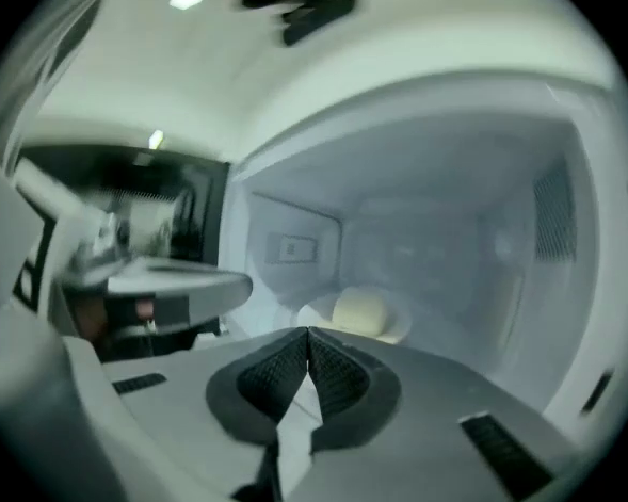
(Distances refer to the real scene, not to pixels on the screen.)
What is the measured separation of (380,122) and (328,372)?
144 millimetres

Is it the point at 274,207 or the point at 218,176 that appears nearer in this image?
the point at 218,176

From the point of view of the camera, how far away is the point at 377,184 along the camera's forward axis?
19.5 cm

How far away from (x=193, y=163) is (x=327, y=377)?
0.821 feet

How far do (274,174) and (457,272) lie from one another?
0.318m

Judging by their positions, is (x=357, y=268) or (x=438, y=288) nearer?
(x=438, y=288)

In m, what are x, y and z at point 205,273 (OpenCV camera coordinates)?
(-0.078, 0.016, 0.102)

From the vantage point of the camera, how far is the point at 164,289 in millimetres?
70

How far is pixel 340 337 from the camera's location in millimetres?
92

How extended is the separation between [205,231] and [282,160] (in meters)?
0.131

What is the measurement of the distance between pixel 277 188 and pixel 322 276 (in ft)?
0.742

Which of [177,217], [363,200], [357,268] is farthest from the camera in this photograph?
[357,268]

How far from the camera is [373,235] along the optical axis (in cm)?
33.8

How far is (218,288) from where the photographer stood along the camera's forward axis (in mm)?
99

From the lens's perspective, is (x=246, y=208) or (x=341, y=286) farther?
(x=341, y=286)

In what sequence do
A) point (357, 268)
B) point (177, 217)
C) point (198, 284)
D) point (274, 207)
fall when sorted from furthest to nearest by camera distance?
1. point (357, 268)
2. point (274, 207)
3. point (177, 217)
4. point (198, 284)

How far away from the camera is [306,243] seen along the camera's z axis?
333 millimetres

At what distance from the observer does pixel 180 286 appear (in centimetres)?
7.8

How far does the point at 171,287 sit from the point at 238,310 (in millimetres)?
143

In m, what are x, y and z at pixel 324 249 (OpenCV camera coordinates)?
(0.024, -0.002, 0.366)

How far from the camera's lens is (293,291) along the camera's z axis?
29.6 centimetres

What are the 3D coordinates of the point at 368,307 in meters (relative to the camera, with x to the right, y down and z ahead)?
(0.058, 0.060, 0.161)

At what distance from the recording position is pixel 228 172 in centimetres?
18.5
